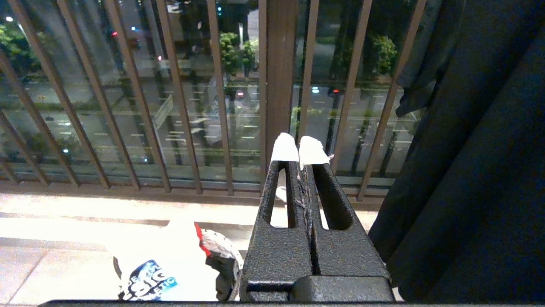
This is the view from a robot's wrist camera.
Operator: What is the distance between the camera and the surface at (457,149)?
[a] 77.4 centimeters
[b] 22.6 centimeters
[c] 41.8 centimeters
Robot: c
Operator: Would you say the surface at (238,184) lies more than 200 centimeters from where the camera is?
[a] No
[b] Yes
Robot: a
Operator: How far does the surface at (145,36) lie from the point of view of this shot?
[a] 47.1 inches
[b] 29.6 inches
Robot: b
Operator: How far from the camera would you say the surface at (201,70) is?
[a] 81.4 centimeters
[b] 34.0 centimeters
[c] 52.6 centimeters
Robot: a
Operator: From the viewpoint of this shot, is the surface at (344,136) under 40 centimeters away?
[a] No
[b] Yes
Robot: a
